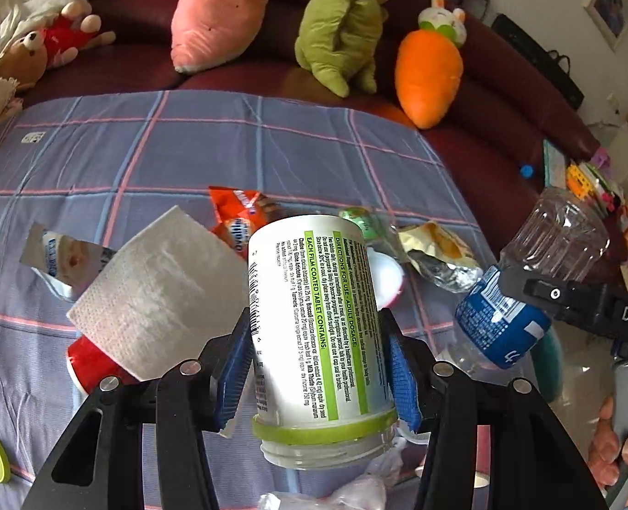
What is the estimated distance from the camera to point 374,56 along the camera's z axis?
2.320 feet

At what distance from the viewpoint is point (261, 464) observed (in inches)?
6.93

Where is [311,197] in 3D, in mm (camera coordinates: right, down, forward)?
(-3, -71, 342)

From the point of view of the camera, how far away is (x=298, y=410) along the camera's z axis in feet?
0.255

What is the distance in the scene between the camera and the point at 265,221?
0.827ft

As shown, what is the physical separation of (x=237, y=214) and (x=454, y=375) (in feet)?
0.743

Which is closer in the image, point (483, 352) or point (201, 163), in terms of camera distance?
point (483, 352)

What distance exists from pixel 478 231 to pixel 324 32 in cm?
59.7

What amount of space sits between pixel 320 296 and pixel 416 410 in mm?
47

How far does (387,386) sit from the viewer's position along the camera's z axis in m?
0.090

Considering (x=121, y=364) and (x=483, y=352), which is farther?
(x=483, y=352)

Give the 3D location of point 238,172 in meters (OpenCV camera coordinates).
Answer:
(-0.093, -0.100, 0.327)

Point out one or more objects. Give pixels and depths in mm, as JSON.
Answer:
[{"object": "white supplement jar", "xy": [319, 315], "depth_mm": 89}, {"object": "plaid-covered desk", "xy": [149, 149], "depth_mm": 304}]

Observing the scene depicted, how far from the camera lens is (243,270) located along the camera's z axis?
0.234 meters

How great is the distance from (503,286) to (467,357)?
62mm

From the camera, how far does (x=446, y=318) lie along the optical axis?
0.309 meters

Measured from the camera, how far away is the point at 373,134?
0.482 metres

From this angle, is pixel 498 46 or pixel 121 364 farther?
pixel 498 46
